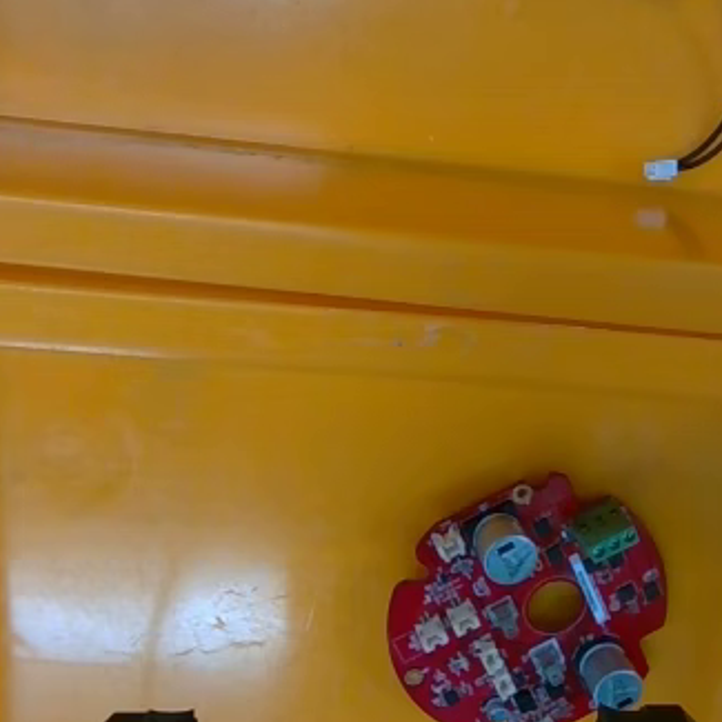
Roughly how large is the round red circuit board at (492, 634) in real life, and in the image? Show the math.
Real size ≈ 9.0 cm
Edges: (412, 694), (640, 525)
Size in pixels = √((640 - 412)² + (694 - 525)²) = 284 px
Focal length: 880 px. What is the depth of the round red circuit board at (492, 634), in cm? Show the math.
Depth = focal length × real size / size in pixels = 880 × 9.0 / 284 = 27.9 cm
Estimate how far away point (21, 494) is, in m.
0.266
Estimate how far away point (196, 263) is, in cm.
18.1
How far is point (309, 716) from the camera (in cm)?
29.7
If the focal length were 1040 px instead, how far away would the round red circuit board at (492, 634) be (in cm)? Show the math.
Depth = focal length × real size / size in pixels = 1040 × 9.0 / 284 = 33.0 cm
